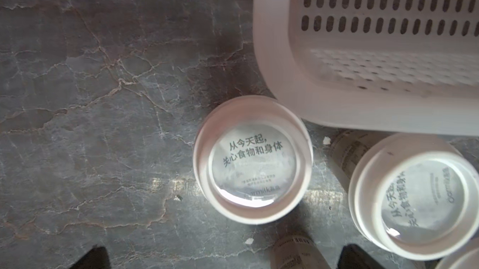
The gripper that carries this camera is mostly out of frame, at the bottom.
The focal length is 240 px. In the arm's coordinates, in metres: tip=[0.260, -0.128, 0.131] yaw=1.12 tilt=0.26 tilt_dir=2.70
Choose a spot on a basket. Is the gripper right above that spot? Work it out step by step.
Basket: pixel (410, 11)
Spot straight below the gripper: (225, 197)
Error right in the picture ≈ 0.144 m
Error up in the picture ≈ 0.110 m
Picture right, in the arm's axes = (cos(yaw), sin(yaw)) = (cos(1.12), sin(1.12)) = (0.436, 0.900)
Picture up, in the arm's axes = (-sin(yaw), cos(yaw)) = (-0.900, 0.436)
Move = error right × picture right + error up × picture up = 0.144 × (0.436, 0.900) + 0.110 × (-0.900, 0.436) = (-0.036, 0.178) m
Goal = tip + move = (0.260, -0.128) + (-0.036, 0.178) = (0.224, 0.050) m
Length of the move = √((-0.036)² + 0.178²) = 0.182 m
Lined up (within 0.02 m)? 0.182 ≥ 0.02, so no
